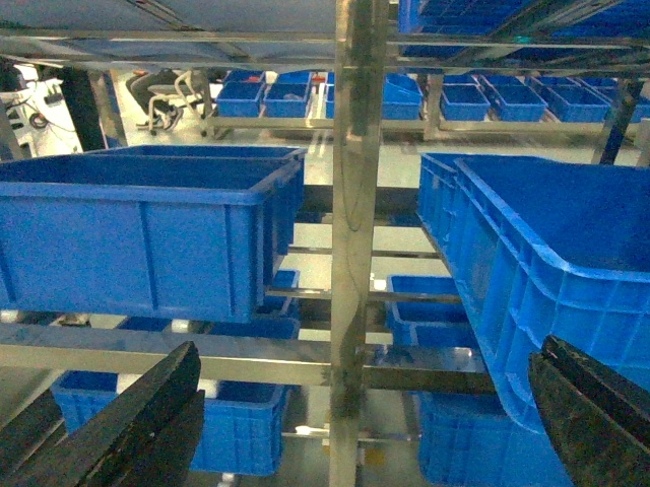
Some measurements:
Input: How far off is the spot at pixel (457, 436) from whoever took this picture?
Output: It's about 703 mm away.
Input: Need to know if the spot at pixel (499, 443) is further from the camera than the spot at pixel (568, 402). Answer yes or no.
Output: Yes.
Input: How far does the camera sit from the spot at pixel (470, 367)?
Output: I'd say 455 mm.
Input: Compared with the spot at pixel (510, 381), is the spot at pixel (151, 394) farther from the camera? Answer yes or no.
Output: No.
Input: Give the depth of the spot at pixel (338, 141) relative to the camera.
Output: Close to 344 mm.
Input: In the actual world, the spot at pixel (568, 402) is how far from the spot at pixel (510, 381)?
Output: Somewhere around 317 mm.
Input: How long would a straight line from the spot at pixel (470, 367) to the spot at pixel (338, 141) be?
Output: Approximately 289 mm.
